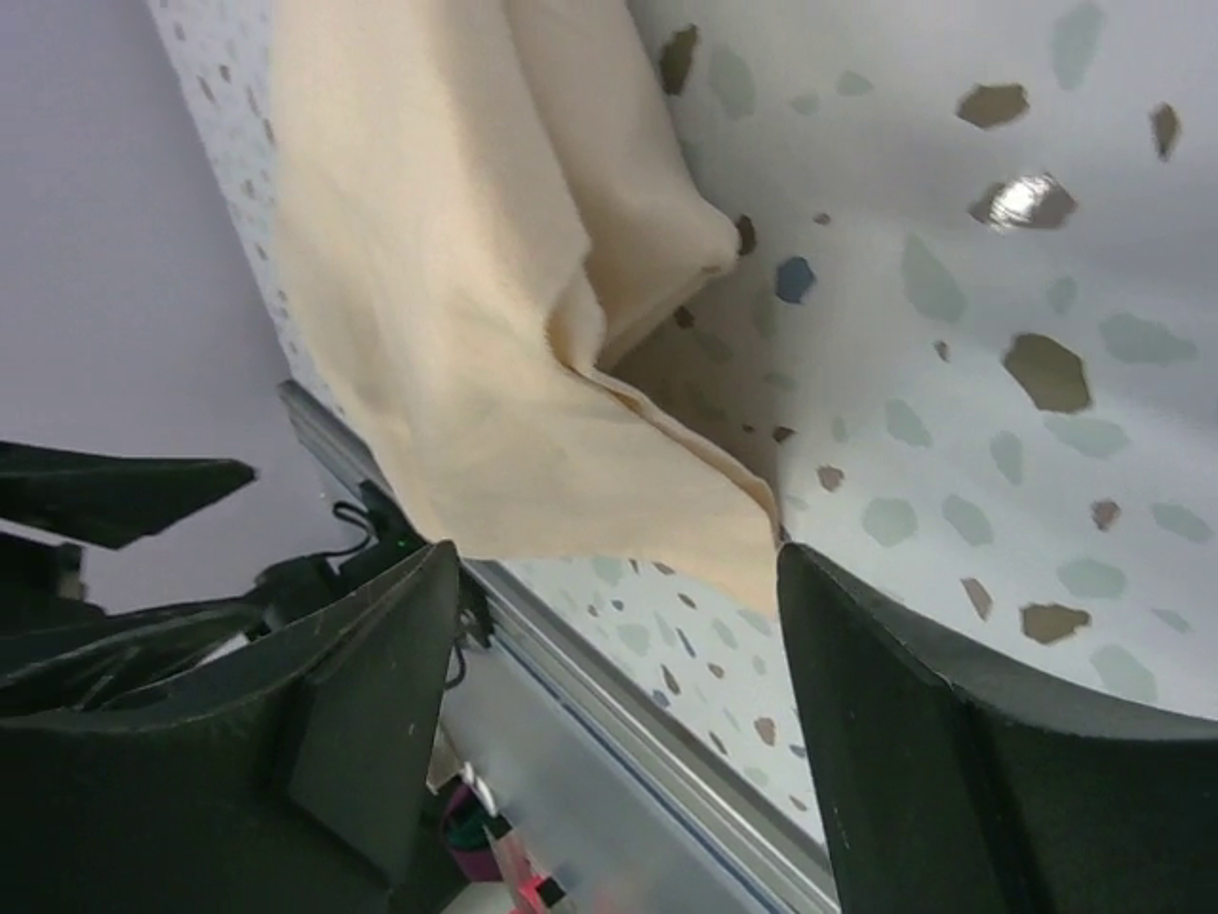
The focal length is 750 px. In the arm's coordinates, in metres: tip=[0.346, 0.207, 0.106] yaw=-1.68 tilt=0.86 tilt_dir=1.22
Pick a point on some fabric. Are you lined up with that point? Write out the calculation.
Fabric: pixel (497, 219)
Spot straight below the gripper: (893, 380)
Error right in the picture ≈ -0.065 m
Error up in the picture ≈ 0.044 m
Picture right, in the arm's axes = (cos(yaw), sin(yaw)) = (cos(-1.68), sin(-1.68)) = (-0.109, -0.994)
Picture up, in the arm's axes = (-sin(yaw), cos(yaw)) = (0.994, -0.109)
Move = error right · picture right + error up · picture up = -0.065 · (-0.109, -0.994) + 0.044 · (0.994, -0.109) = (0.051, 0.060) m
New position = tip + move = (0.346, 0.207) + (0.051, 0.060) = (0.397, 0.267) m
Length of the move = √(0.051² + 0.060²) = 0.079 m
Lined up (within 0.02 m)? 0.079 ≥ 0.02, so no
